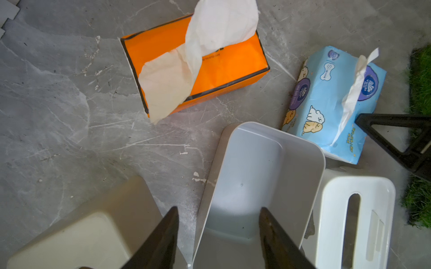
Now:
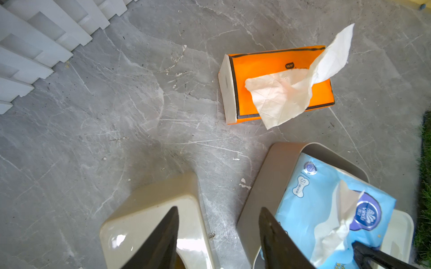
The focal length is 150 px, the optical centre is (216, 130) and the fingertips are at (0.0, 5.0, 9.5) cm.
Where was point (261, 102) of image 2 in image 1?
[152, 89]
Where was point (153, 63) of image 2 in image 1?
[66, 66]
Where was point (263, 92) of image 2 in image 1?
[155, 76]
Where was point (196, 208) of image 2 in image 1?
[109, 225]
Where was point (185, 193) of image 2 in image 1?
[95, 210]
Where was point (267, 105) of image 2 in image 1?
[160, 92]
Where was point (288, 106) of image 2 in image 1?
[183, 88]
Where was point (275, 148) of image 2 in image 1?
[225, 133]
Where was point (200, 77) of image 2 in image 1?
[124, 69]
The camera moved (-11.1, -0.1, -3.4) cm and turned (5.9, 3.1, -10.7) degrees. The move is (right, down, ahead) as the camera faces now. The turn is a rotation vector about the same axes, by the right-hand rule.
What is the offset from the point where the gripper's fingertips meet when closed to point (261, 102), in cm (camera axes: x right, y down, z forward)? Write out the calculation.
In image 1: (152, 89)
Lens distortion: small
Without the rotation = (152, 89) rotated by (-5.9, -3.1, 10.7) degrees = (151, 93)
Disparity in x = 151 - 261 = -110 px
Pixels from centre = 151 - 216 = -65 px
Depth = (focal length × move right - pixels from centre × move ahead) / disparity = (150 × (-11.1) - (-65) × (-3.4)) / (-110) = (-1665 - 221) / (-110) = -1886 / (-110) = 17.1 cm
Right of the camera = (x - centre x) × depth / focal length = (261 - 216) × 17.1 / 150 = 5.1 cm
Down from the camera = (y - centre y) × depth / focal length = (102 - 130) × 17.1 / 150 = -3.2 cm
Offset = (right, down, depth) - fingertips = (5.1, -3.2, 17.1) - (0.0, 5.0, 9.5) = (5.1, -8.2, 7.6) cm
Between the fingers? no
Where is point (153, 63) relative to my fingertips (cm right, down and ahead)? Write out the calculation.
In image 1: (66, 66)
Lens distortion: small
Without the rotation = (66, 66) rotated by (-5.9, -3.1, 10.7) degrees = (70, 53)
Disparity in x = 70 - 153 = -83 px
Pixels from centre = 70 - 216 = -146 px
Depth = (focal length × move right - pixels from centre × move ahead) / disparity = (150 × (-11.1) - (-146) × (-3.4)) / (-83) = (-1665 - 496.4) / (-83) = -2161.4 / (-83) = 26.0 cm
Right of the camera ≈ -10.9 cm
Down from the camera ≈ -10.9 cm
Offset = (right, down, depth) - fingertips = (-10.9, -10.9, 26.0) - (0.0, 5.0, 9.5) = (-10.9, -15.9, 16.5) cm
Between the fingers? no
